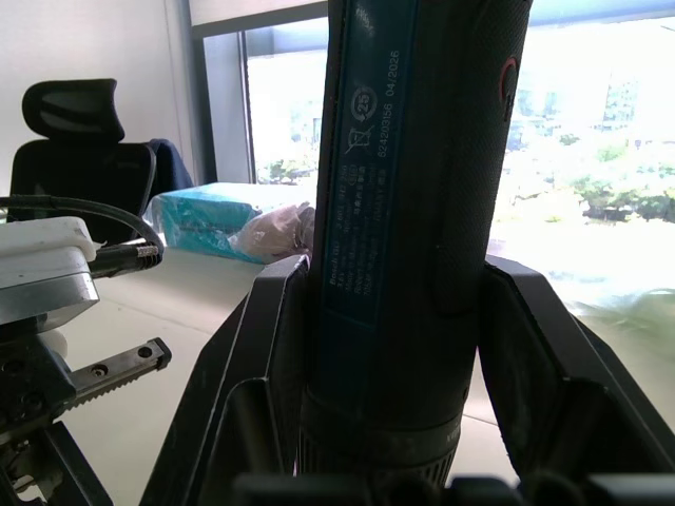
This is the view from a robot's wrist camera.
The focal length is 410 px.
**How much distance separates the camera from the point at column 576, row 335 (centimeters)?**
That's 6.4 cm.

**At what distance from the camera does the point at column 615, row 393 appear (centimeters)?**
The point at column 615, row 393 sits about 5.8 cm away.

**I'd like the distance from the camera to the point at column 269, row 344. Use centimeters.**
Estimated at 6.4 cm.

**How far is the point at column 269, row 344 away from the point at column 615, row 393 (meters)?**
Looks like 0.051 m.

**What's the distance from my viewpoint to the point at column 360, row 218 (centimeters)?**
Approximately 7.4 cm.

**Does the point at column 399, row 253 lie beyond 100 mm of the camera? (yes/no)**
No.

